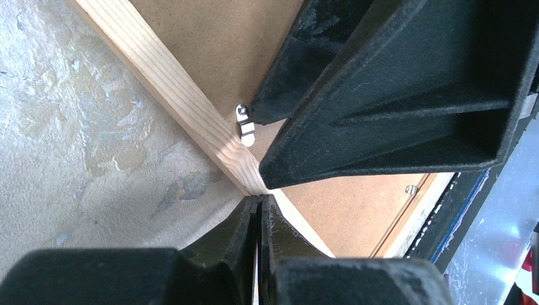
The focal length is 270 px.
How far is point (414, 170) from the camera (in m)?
0.09
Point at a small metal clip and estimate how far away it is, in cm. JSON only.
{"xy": [242, 115], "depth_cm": 14.2}
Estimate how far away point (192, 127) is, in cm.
11.7
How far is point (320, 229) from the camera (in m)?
0.20
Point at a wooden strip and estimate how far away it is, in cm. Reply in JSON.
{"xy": [111, 16], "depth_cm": 9.3}
